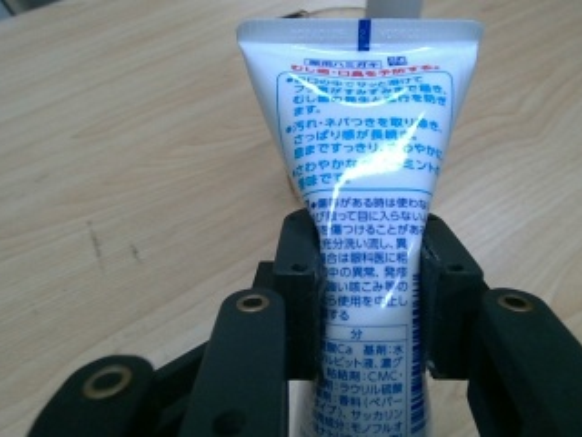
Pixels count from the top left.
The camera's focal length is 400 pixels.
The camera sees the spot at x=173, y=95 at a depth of 32 centimeters.
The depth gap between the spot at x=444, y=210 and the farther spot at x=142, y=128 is 6 centimeters.
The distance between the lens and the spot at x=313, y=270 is 8 centimeters.
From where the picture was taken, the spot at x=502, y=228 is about 24 centimeters away.
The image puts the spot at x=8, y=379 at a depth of 22 centimeters.
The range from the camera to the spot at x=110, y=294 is 24 centimeters.
